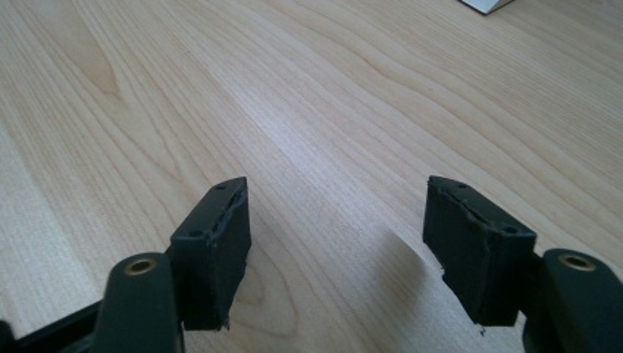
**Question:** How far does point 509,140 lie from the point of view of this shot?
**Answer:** 14.5 centimetres

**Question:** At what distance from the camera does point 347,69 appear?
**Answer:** 16.0 centimetres

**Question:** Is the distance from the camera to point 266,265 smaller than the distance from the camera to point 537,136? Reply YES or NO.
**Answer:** YES

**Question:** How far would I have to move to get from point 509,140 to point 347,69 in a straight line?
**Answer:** 8.2 centimetres

